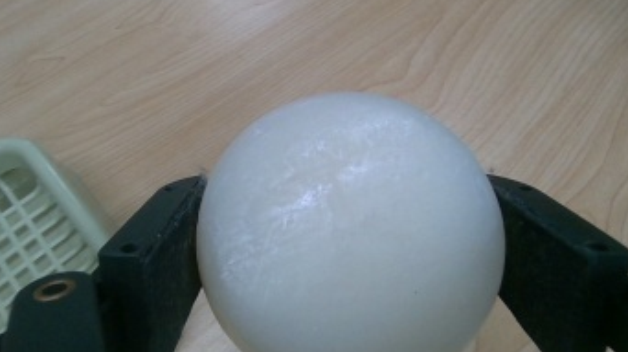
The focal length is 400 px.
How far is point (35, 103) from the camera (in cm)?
23.3
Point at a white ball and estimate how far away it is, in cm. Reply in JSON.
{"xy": [351, 230], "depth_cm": 7.0}
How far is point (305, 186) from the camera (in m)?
0.07
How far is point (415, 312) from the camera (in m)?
0.07
